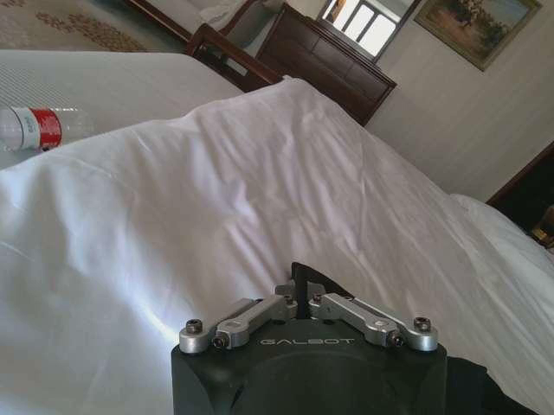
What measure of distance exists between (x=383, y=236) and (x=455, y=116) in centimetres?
324.4

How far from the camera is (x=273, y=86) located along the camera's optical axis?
1.27m

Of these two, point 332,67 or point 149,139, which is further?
point 332,67

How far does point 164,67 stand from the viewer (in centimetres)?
123.6

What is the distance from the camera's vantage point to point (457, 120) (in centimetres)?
334.4

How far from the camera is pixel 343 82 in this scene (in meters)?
2.99

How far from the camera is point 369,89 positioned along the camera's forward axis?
116.77 inches

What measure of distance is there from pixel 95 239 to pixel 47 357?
9.1cm

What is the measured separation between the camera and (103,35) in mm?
2404

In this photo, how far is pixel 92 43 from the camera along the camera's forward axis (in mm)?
2185

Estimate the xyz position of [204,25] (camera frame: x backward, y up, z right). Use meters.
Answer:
(-1.600, 0.881, -0.351)

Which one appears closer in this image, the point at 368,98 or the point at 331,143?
the point at 331,143

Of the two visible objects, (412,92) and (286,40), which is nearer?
(286,40)

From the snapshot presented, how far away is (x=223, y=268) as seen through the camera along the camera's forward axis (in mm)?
334

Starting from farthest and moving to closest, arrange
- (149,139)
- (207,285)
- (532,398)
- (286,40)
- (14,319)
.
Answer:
(286,40) > (532,398) > (149,139) > (207,285) > (14,319)

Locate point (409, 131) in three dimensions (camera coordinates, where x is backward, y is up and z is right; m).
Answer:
(-3.465, 0.815, 1.335)

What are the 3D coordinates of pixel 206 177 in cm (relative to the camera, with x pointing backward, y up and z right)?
(-43.6, 4.3, -9.3)

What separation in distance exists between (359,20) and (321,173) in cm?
302.9

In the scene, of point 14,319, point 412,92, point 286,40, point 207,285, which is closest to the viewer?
point 14,319

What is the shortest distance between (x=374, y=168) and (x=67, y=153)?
899 mm

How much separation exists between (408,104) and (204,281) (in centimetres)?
354.1

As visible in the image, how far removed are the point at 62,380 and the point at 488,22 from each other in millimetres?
3851

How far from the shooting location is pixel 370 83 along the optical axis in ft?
9.67
